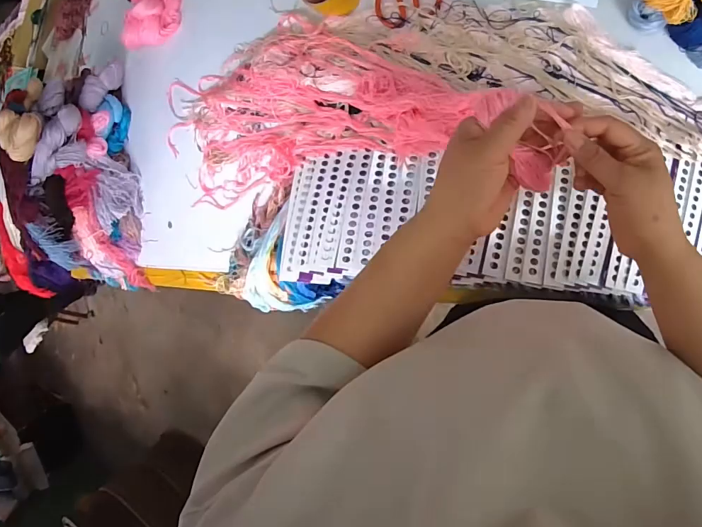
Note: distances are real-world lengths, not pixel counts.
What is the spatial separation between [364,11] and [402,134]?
24.6cm

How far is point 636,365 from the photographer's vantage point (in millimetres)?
248

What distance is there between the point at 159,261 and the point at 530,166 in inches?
36.57

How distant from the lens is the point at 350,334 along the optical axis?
0.36 meters

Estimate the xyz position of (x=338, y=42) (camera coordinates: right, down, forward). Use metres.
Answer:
(-0.045, -0.358, 0.661)

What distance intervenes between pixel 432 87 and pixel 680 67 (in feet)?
1.28

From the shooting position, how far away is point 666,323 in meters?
0.28

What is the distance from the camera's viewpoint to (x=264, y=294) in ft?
2.59

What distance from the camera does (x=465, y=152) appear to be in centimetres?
31.9

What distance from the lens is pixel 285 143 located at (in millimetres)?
760

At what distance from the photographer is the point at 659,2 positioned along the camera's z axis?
41.4 centimetres

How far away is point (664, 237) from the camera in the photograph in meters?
0.26

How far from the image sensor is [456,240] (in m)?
0.33

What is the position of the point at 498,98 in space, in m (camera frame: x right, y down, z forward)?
(0.110, -0.134, 0.316)

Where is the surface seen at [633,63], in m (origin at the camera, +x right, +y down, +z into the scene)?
(0.391, -0.308, 0.493)
